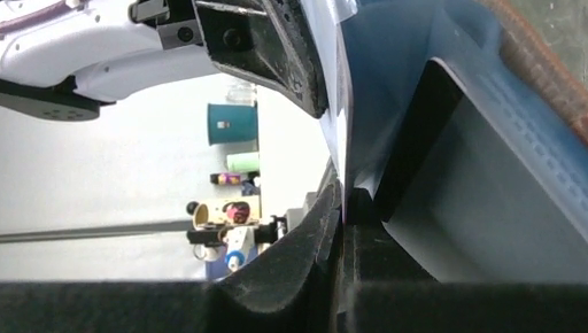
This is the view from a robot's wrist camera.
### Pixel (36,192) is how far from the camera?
288 cm

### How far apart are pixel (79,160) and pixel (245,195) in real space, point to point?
92 cm

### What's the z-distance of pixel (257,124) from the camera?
289 cm

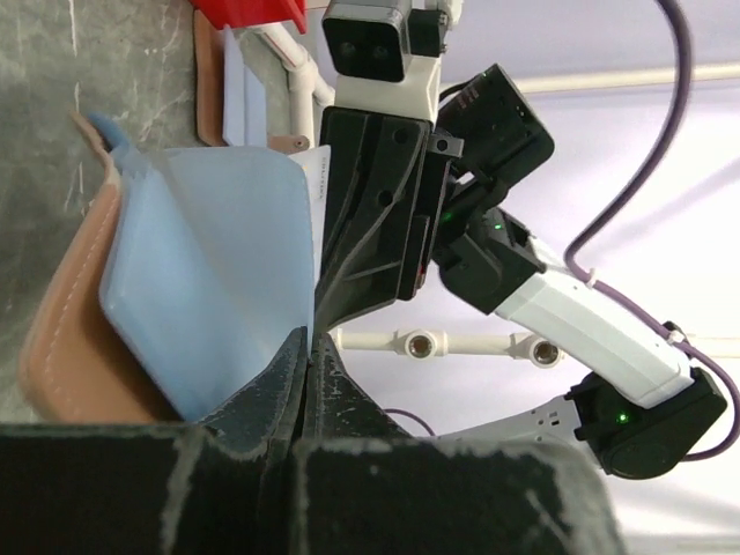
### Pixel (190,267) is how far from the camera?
14 cm

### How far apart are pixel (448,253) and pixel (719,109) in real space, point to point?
71 cm

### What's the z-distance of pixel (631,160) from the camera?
83 cm

